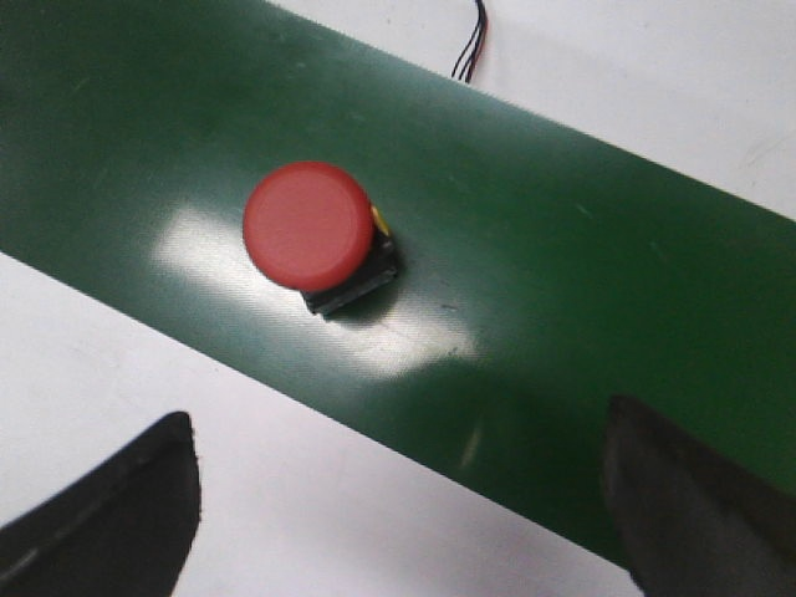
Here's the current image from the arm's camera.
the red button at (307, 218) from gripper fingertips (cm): 7.9
